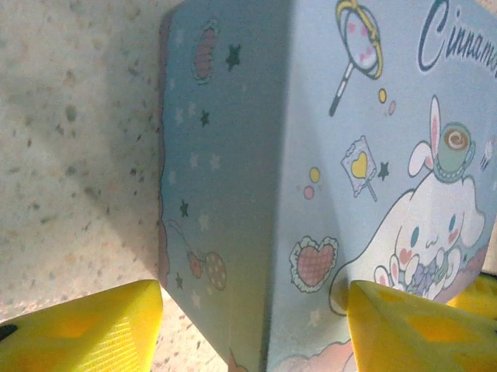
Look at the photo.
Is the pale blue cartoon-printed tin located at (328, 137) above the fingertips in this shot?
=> yes
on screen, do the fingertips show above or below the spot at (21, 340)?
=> above
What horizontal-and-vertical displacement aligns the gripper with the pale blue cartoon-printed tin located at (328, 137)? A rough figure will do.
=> right: 0.02 metres, then up: 0.05 metres
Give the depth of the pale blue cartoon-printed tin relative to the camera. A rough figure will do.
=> 0.07 metres
